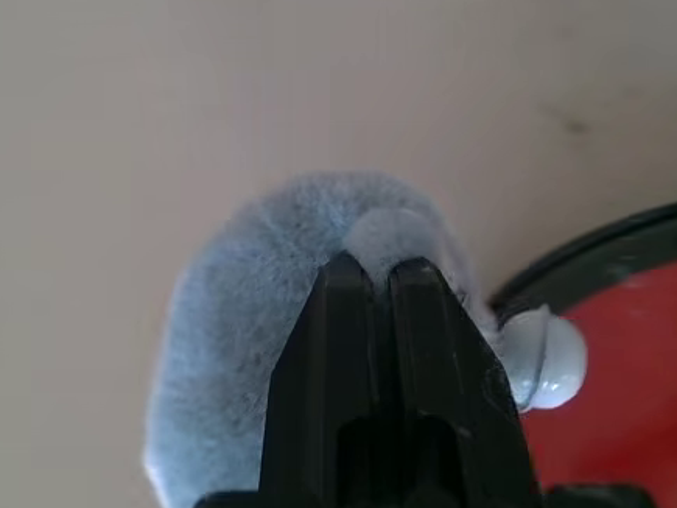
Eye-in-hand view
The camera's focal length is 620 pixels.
**Say the depth of the point at (129, 136). Report lengths in centimetres. Number only.**
30.0

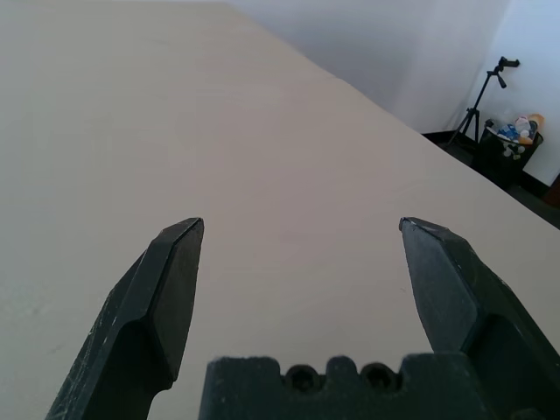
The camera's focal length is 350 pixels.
**Say the depth of the point at (165, 367). Report lengths in centimetres. Number only.**
8.5

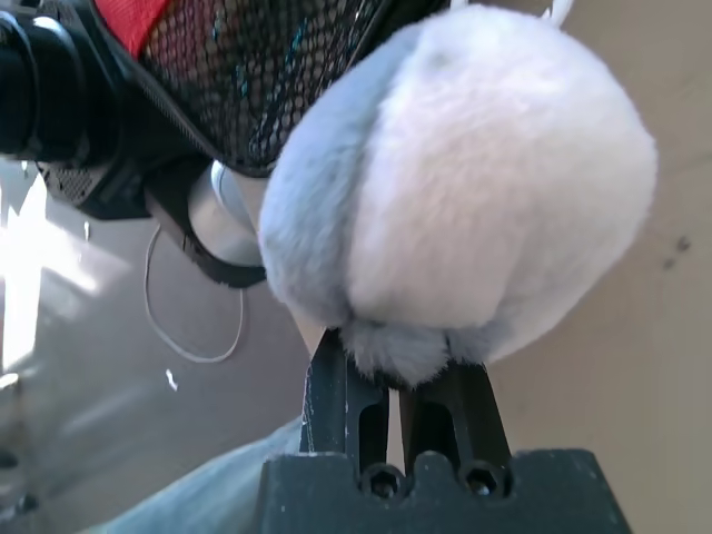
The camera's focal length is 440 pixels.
**Say the depth of the point at (663, 407). Report lengths in centimetres. Number only.**
10.5

